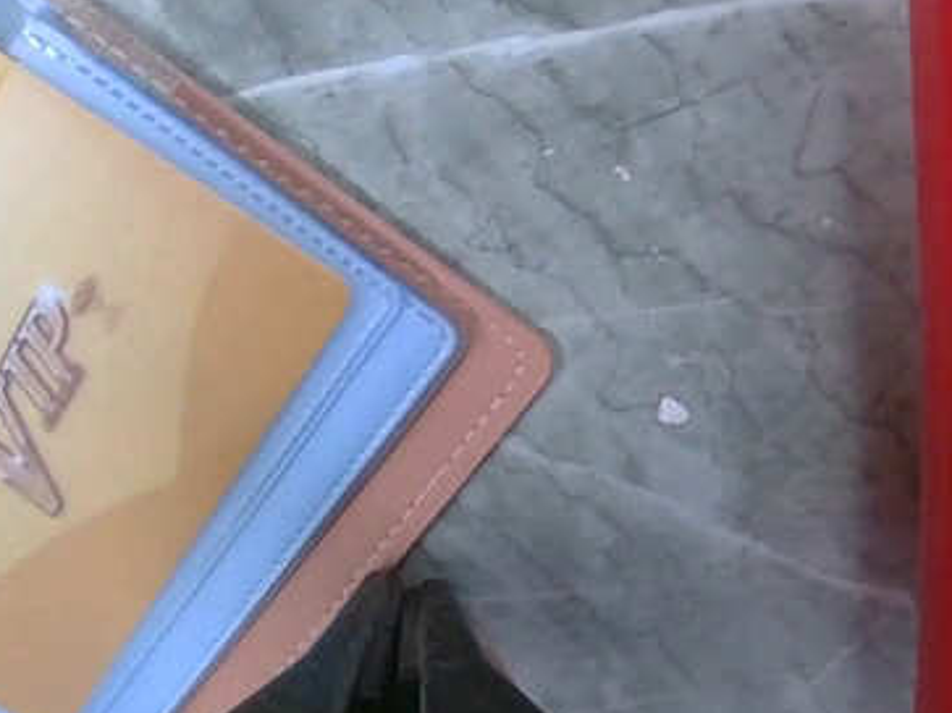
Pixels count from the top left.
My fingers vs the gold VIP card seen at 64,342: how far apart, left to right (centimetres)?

4.5cm left.

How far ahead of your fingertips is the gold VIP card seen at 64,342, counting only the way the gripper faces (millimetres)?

About 11mm.

